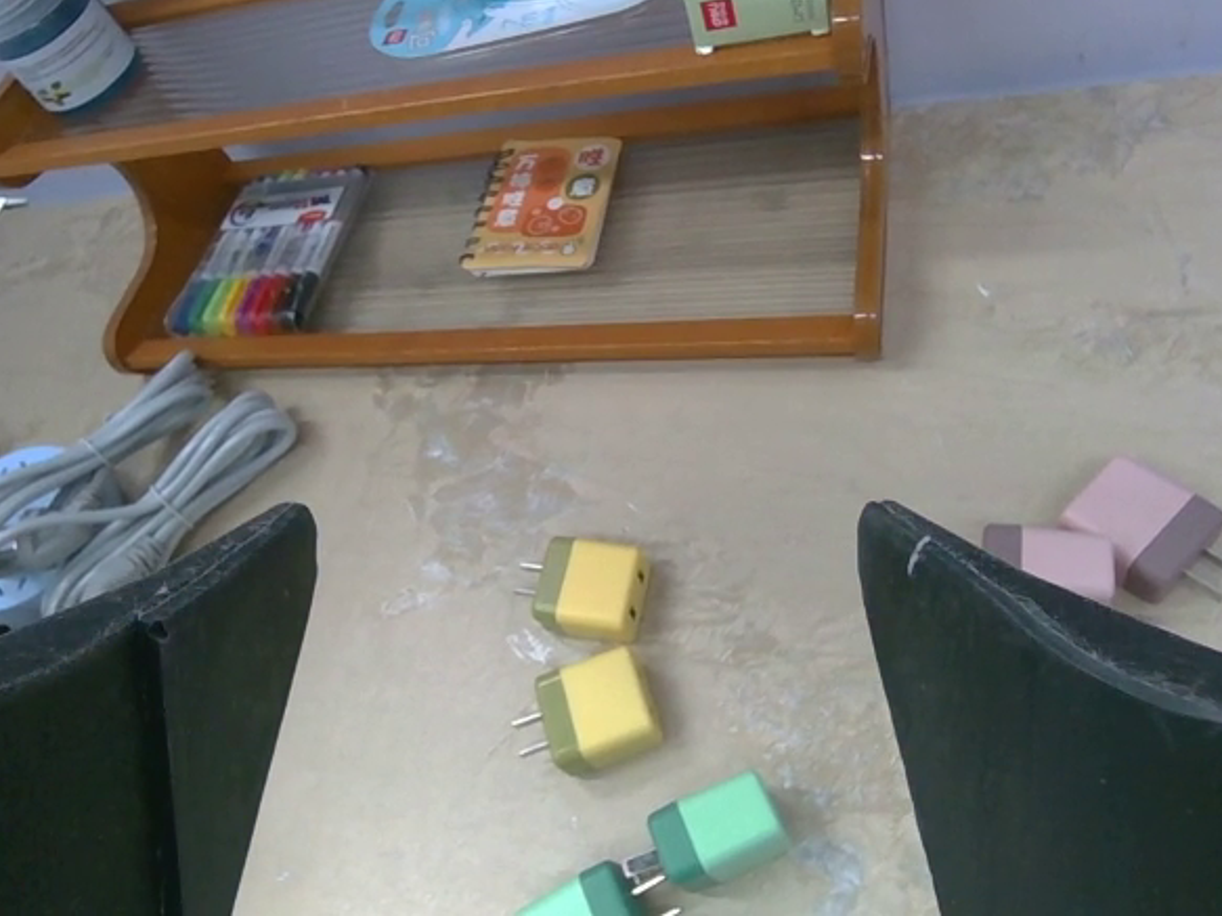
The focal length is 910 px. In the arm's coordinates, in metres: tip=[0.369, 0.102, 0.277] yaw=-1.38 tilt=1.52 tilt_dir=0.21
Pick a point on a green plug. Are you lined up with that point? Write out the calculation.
Green plug: at (717, 831)
Going straight down, the gripper lands at: (806, 837)
Gap right in the image ≈ -0.027 m
Gap up in the image ≈ -0.004 m
Image right, in the arm's axes = (cos(yaw), sin(yaw)) = (cos(-1.38), sin(-1.38)) = (0.190, -0.982)
Image up, in the arm's axes = (-sin(yaw), cos(yaw)) = (0.982, 0.190)
Move = gap right × image right + gap up × image up = -0.027 × (0.190, -0.982) + (-0.004) × (0.982, 0.190) = (-0.009, 0.026) m
Target = tip + move = (0.369, 0.102) + (-0.009, 0.026) = (0.360, 0.128) m
Distance to move = √((-0.009)² + 0.026²) = 0.028 m
Lined up (within 0.02 m)? 0.028 ≥ 0.02, so no
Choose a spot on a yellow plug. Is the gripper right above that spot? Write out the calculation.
Yellow plug: at (587, 592)
Going straight down, the gripper lands at: (806, 837)
Gap right in the image ≈ -0.079 m
Gap up in the image ≈ 0.101 m
Image right, in the arm's axes = (cos(yaw), sin(yaw)) = (cos(-1.38), sin(-1.38)) = (0.190, -0.982)
Image up, in the arm's axes = (-sin(yaw), cos(yaw)) = (0.982, 0.190)
Move = gap right × image right + gap up × image up = -0.079 × (0.190, -0.982) + 0.101 × (0.982, 0.190) = (0.084, 0.097) m
Target = tip + move = (0.369, 0.102) + (0.084, 0.097) = (0.453, 0.199) m
Distance to move = √(0.084² + 0.097²) = 0.128 m
Lined up (within 0.02 m)? 0.128 ≥ 0.02, so no
